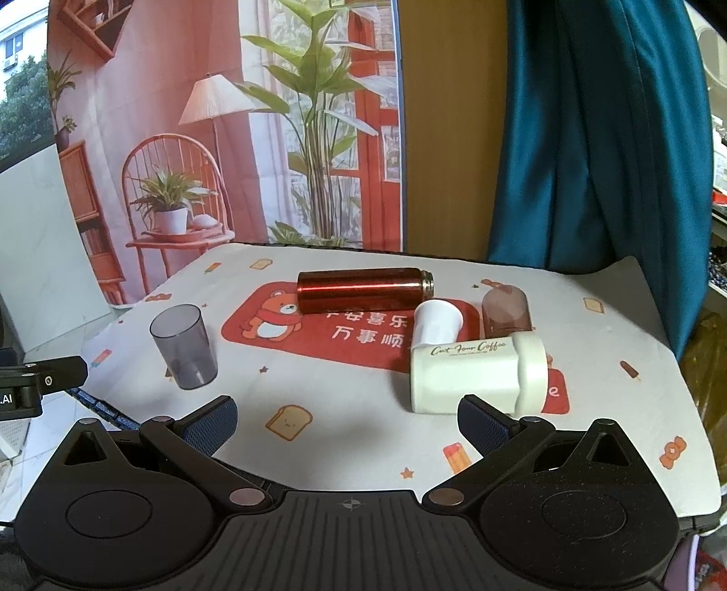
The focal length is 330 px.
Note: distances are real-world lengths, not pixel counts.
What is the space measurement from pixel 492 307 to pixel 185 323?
1.298 ft

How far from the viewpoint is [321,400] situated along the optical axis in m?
0.378

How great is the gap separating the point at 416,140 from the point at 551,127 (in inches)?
14.04

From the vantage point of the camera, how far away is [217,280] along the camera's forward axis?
64.5 centimetres

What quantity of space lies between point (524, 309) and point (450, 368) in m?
0.175

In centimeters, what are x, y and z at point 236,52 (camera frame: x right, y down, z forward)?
(-29.5, -68.7, 65.1)

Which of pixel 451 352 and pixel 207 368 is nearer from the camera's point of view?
pixel 451 352

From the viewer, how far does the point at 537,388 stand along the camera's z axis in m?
0.285

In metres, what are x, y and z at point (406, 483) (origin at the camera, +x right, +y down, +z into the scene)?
(0.054, 0.157, 0.285)

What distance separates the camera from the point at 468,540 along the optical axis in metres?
0.043

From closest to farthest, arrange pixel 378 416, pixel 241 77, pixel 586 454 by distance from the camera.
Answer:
1. pixel 586 454
2. pixel 378 416
3. pixel 241 77

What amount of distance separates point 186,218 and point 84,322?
1271mm

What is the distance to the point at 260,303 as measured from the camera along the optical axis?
56.1cm

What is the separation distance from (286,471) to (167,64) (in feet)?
3.483

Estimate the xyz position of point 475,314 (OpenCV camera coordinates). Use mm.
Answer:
(196, -1, 500)

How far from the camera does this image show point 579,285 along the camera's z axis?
558 millimetres

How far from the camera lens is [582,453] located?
0.201 feet

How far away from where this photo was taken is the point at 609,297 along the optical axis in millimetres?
514

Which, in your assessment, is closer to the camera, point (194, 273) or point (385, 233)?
point (194, 273)

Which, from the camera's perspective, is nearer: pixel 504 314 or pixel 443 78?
pixel 504 314

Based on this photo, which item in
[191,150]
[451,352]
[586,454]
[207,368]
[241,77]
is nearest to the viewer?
[586,454]

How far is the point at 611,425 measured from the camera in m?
0.070

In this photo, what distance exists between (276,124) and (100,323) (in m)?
1.570
